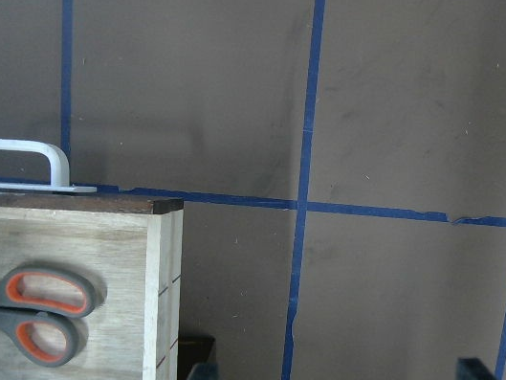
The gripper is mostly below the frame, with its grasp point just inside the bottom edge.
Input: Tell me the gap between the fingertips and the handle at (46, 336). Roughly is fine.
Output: 295mm
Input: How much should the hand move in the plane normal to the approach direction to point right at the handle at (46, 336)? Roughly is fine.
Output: 219mm to the left, 61mm down
